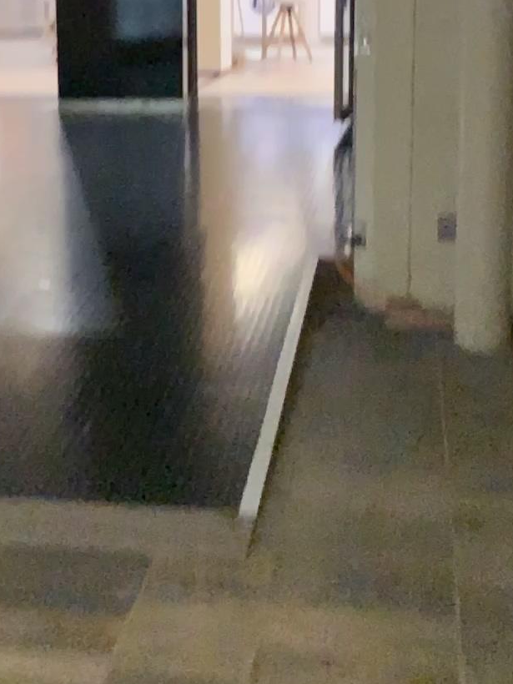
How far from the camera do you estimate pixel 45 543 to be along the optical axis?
3530 mm

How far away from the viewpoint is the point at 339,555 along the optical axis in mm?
3584

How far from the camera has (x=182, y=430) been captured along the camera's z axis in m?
4.07

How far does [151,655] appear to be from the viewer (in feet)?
9.87

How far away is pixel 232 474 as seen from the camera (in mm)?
3802

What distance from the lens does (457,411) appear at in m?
4.61
